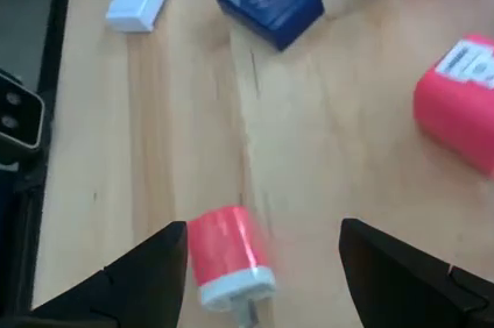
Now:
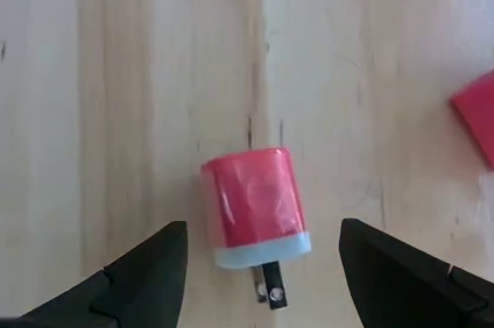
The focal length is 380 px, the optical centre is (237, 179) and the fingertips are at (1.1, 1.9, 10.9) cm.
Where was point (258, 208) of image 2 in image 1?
[222, 247]
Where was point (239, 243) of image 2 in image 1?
[210, 278]
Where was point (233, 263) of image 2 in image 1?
[209, 296]
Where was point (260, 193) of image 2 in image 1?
[227, 235]
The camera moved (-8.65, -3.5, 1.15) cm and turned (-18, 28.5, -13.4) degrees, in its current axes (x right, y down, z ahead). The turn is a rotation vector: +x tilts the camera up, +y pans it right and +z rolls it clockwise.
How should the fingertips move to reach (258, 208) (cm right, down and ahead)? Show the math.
Same point in image 1: (222, 247)
Lens distortion: small
Without the rotation = (222, 247) rotated by (18, -28.5, 13.4) degrees = (8, 95)
Disparity in x = 8 − 258 = -250 px
Pixels from centre = 8 − 237 = -229 px
Depth = (focal length × move right − pixels from centre × move ahead) / disparity = (380 × (-8.65) − (-229) × 1.15) / (-250) = (-3287 − (-263.35)) / (-250) = -3023.65 / (-250) = 12.1 cm
Right of the camera = (x − centre x) × depth / focal length = (258 − 237) × 12.1 / 380 = 0.7 cm
Down from the camera = (y − centre y) × depth / focal length = (208 − 179) × 12.1 / 380 = 0.9 cm
From the fingertips = (right, down, depth) − fingertips = (0.7, 0.9, 12.1) − (1.1, 1.9, 10.9) = (-0.4, -1.0, 1.2) cm
Between the fingers? maybe
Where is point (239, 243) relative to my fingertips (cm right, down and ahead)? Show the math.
Same point in image 1: (210, 278)
Lens distortion: small
Without the rotation = (210, 278) rotated by (18, -28.5, 13.4) degrees = (-14, 126)
Disparity in x = -14 − 239 = -253 px
Pixels from centre = -14 − 237 = -251 px
Depth = (focal length × move right − pixels from centre × move ahead) / disparity = (380 × (-8.65) − (-251) × 1.15) / (-253) = (-3287 − (-288.65)) / (-253) = -2998.35 / (-253) = 11.9 cm
Right of the camera = (x − centre x) × depth / focal length = (239 − 237) × 11.9 / 380 = 0.1 cm
Down from the camera = (y − centre y) × depth / focal length = (243 − 179) × 11.9 / 380 = 2.0 cm
From the fingertips = (right, down, depth) − fingertips = (0.1, 2.0, 11.9) − (1.1, 1.9, 10.9) = (-1.0, 0.1, 1.0) cm
Between the fingers? maybe
